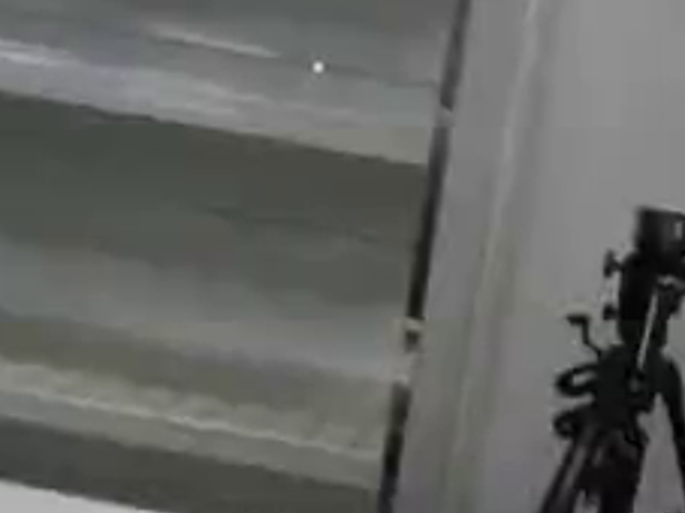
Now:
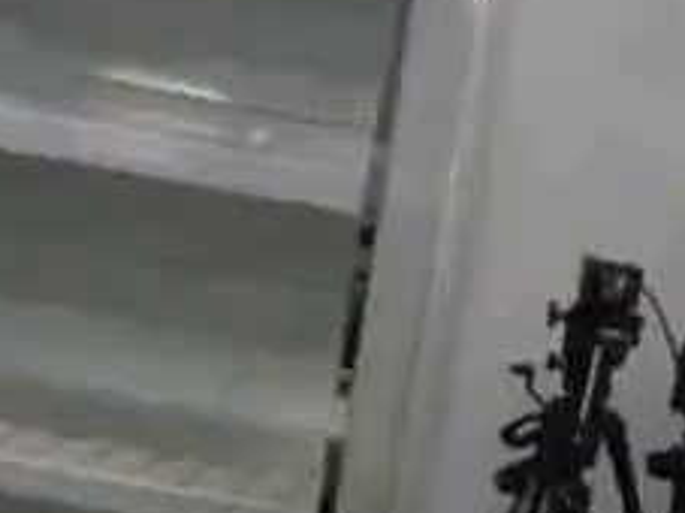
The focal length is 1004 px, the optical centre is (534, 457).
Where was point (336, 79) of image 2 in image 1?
[391, 33]
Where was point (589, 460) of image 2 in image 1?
[646, 406]
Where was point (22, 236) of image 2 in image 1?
[94, 192]
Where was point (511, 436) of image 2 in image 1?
[568, 384]
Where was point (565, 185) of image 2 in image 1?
[620, 137]
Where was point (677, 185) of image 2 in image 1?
out of view
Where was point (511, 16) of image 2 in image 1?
out of view
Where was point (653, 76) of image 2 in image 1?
out of view
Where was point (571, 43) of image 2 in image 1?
out of view
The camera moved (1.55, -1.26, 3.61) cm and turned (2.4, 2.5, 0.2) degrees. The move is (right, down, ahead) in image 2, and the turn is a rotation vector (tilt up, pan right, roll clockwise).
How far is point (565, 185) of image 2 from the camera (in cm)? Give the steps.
Same point in image 1: (620, 137)
Lens distortion: small
Corrected for the turn = (620, 137) rotated by (-2.4, -2.5, -0.2) degrees = (574, 183)
Parallax in x = 574 - 565 = 9 px, too small to triangulate
Depth by eye ≈ 155.9 cm
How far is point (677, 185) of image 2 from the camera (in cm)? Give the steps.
Same point in image 1: out of view, so can't triangulate
Depth by eye ≈ 156.5 cm
